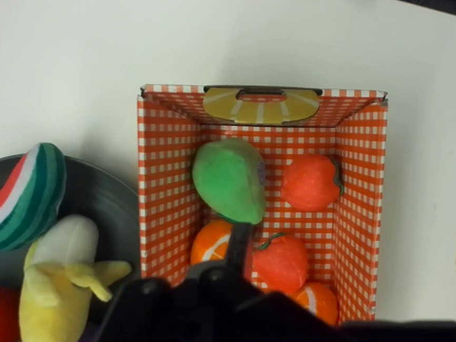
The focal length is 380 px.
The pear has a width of 6 centimetres.
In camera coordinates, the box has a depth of 31 centimetres.
